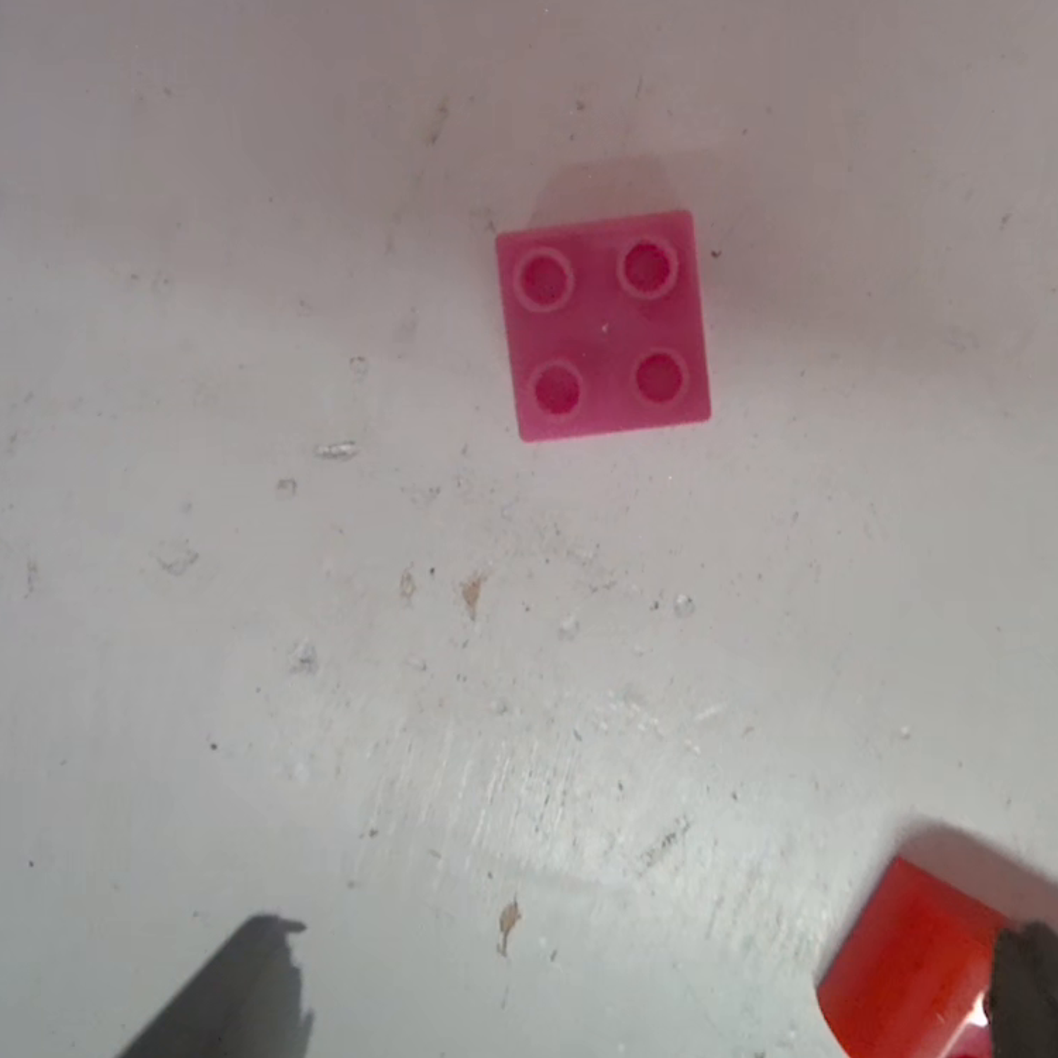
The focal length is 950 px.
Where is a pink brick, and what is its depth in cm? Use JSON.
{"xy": [601, 327], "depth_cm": 15.1}
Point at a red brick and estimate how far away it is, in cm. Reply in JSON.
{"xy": [906, 993], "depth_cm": 17.1}
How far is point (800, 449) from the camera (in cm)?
17.1
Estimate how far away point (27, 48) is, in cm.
16.6
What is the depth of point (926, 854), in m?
0.181
